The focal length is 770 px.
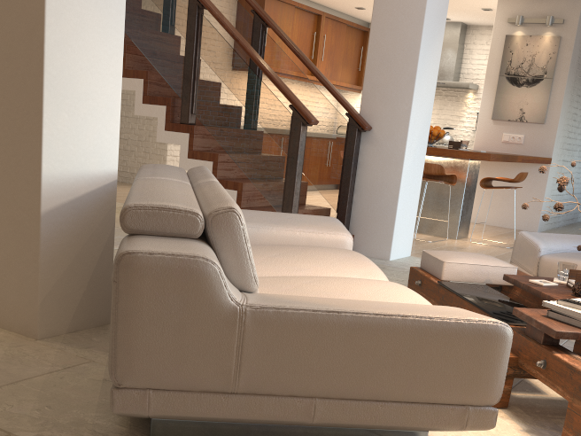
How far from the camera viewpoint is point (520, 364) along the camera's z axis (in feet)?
9.71

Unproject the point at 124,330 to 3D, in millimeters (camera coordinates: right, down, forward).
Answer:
(-435, 291, 1985)

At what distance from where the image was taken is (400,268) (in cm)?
613

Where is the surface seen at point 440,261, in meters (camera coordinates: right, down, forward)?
(0.77, 0.23, 4.03)

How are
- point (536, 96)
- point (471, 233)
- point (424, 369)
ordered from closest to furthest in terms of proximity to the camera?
1. point (424, 369)
2. point (471, 233)
3. point (536, 96)

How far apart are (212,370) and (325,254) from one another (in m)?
1.59

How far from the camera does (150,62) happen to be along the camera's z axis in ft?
22.1

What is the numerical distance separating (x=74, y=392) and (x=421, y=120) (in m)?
4.46

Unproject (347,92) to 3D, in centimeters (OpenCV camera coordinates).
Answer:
(100, -218, 1426)

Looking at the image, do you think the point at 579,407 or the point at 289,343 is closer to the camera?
the point at 289,343

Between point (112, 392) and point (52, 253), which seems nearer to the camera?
point (112, 392)

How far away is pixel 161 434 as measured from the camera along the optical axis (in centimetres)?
229

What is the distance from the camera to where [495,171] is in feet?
33.5

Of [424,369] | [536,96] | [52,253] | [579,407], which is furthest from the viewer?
[536,96]

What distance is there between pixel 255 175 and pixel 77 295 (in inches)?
107

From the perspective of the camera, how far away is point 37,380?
9.00 feet

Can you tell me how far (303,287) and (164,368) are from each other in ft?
2.98

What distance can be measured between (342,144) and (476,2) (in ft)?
17.6

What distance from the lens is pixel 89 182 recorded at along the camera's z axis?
11.1 ft

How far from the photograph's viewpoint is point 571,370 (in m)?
2.60

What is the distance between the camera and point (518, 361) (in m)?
2.98

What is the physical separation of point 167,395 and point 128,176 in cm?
908

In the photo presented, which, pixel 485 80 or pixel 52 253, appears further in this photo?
pixel 485 80
